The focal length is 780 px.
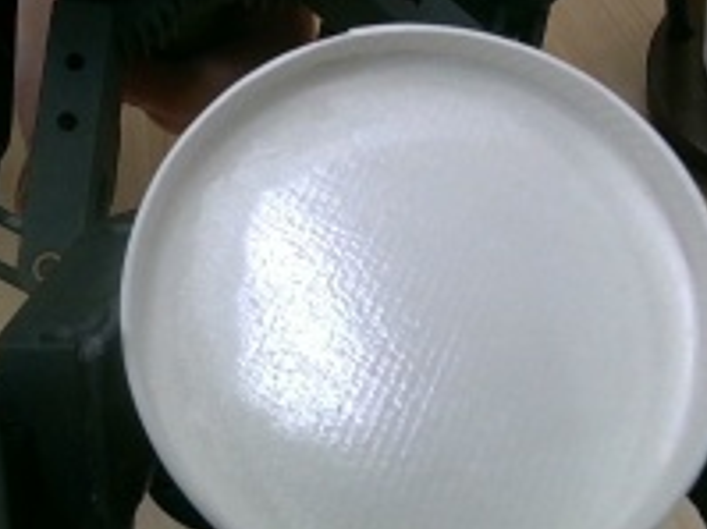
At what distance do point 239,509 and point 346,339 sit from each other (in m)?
0.018

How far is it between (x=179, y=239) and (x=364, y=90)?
0.080 ft

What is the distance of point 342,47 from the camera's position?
78mm

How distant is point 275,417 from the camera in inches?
2.83

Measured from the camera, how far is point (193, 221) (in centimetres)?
7.7

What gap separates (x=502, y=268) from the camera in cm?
7.6

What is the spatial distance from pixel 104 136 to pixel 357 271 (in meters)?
0.073

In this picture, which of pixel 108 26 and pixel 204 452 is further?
pixel 108 26

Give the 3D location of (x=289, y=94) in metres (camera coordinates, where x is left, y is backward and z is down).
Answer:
(0.007, -0.079, -0.018)

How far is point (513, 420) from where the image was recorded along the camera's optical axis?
72 mm

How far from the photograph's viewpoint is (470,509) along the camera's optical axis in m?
0.069

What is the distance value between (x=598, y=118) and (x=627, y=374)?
0.084 feet

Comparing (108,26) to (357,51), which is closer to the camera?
(357,51)

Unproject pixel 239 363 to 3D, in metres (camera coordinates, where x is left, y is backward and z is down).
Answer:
(0.011, -0.073, 0.009)

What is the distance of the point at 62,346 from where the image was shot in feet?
0.223

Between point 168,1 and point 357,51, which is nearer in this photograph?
point 357,51

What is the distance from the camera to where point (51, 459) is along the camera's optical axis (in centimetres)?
7.1

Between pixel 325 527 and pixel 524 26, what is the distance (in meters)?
0.108

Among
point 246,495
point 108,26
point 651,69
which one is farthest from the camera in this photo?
point 651,69

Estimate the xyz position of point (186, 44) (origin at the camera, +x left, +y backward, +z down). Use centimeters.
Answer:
(3.8, -17.3, -5.0)

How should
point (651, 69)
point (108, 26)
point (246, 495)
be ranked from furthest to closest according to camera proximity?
point (651, 69)
point (108, 26)
point (246, 495)

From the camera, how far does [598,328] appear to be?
0.075 metres

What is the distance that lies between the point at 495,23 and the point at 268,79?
0.083 meters
